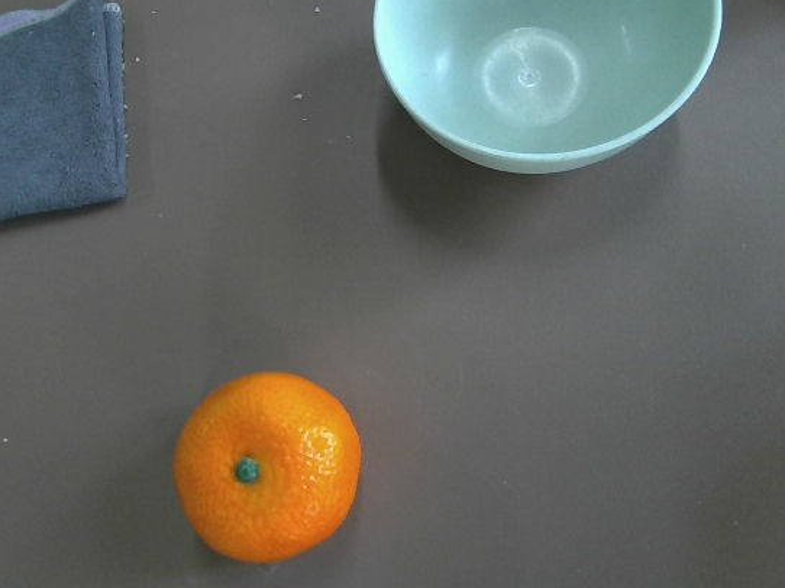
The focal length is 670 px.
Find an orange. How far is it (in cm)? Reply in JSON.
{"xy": [267, 461], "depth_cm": 24.0}
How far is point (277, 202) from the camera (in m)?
0.330
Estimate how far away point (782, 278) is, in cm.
27.6
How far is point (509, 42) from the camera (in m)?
0.322
